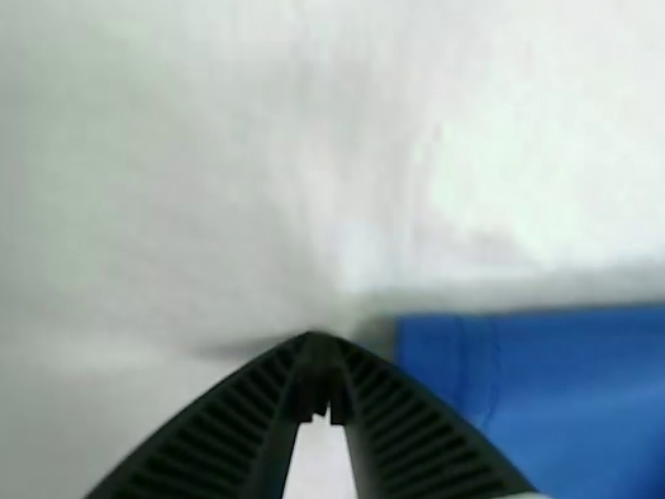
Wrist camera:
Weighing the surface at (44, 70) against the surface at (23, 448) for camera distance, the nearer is the surface at (44, 70).
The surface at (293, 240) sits 12.4 cm from the camera.
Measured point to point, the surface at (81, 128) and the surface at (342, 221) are 5.4 cm apart.
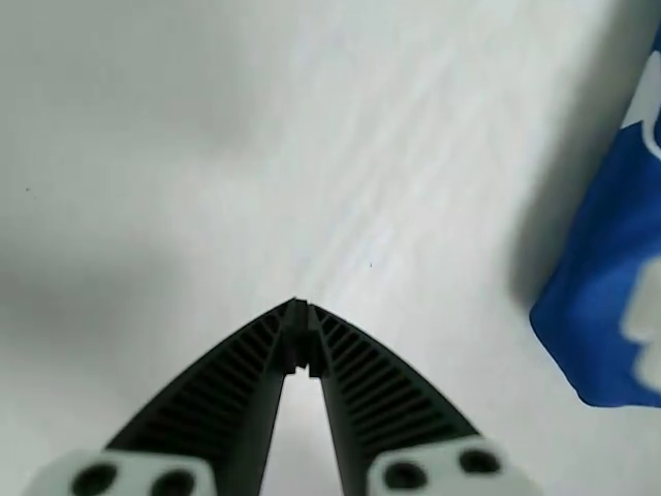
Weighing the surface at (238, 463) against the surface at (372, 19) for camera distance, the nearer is the surface at (238, 463).
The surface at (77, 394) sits 19.3 cm from the camera.
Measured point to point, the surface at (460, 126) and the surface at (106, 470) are 13.9 cm apart.
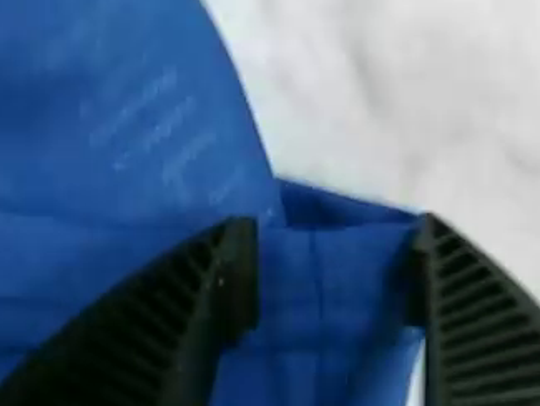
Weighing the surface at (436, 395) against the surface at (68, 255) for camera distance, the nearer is the surface at (436, 395).
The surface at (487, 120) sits 15.2 cm from the camera.
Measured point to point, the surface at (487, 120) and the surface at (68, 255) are 8.6 cm apart.
